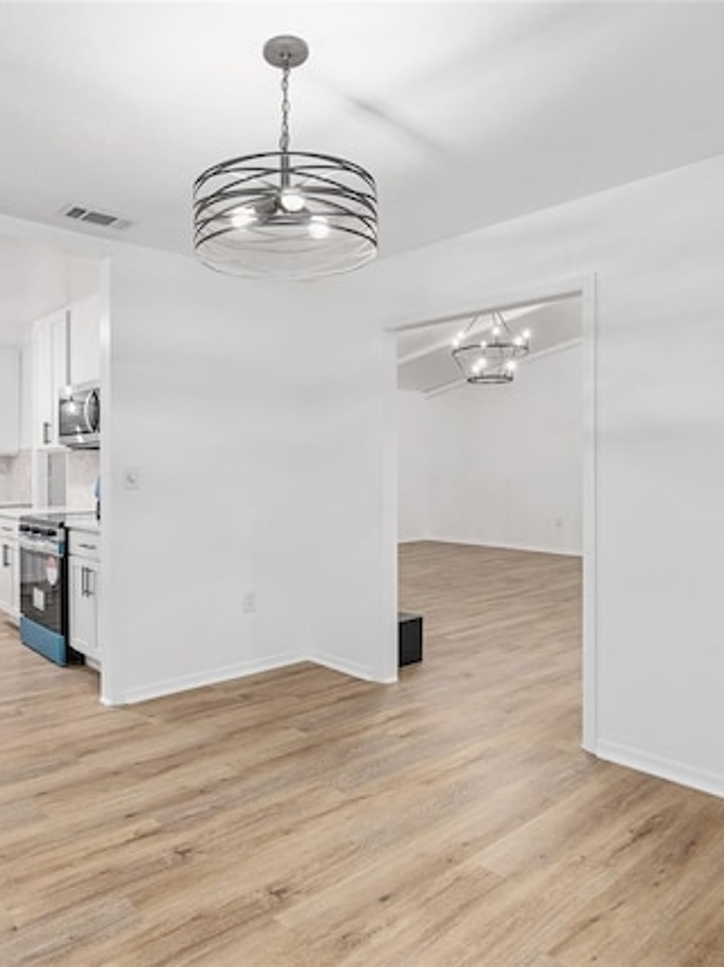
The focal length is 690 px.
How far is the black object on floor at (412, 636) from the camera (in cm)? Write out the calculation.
Opposite edges: (410, 612), (410, 666)
True span ≈ 34.8 cm
Span in the image = 666 − 612 = 54 px
Distance from the camera = focal length × true span / span in the image = 690 × 34.8 / 54 = 444.7 cm
